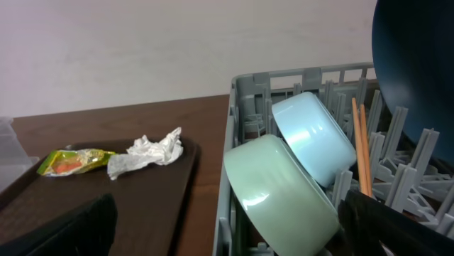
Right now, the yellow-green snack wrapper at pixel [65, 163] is 419 mm from the gripper tips.
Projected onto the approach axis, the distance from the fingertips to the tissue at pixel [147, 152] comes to 263 mm.
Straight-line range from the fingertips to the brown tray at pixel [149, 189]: 279 mm.
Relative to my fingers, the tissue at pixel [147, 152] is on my left.
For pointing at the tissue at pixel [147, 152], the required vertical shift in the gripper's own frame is down.
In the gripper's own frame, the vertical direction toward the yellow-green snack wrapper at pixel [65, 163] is down.
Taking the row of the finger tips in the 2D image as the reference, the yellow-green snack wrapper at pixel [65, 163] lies above it.
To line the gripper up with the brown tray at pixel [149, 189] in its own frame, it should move 114 mm left and 156 mm down.
